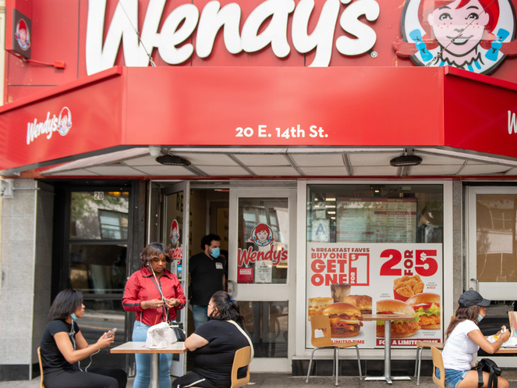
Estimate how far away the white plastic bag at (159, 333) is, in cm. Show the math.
Opposite edges: (145, 340), (177, 340)
True size: about 28.0 cm
Size in pixels = 177 - 145 = 32 px
Focal length: about 660 px
Distance = focal length * true size / size in pixels = 660 * 28.0 / 32 = 577.5 cm
